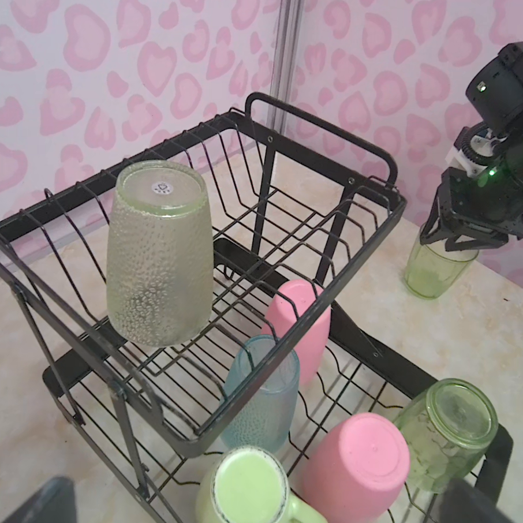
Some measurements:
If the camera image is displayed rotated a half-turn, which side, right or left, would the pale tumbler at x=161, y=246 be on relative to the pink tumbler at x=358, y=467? right
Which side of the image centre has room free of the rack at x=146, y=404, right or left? right
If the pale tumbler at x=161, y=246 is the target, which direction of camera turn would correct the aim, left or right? left
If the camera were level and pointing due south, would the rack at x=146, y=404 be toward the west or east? east
